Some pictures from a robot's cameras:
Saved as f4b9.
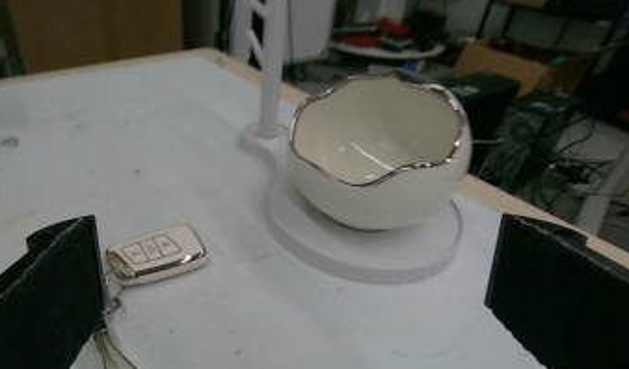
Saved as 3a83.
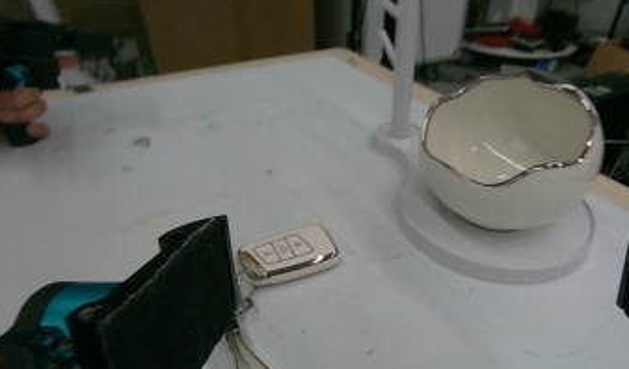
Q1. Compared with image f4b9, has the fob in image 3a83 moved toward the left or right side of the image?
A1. Right.

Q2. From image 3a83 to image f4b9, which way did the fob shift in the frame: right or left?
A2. Left.

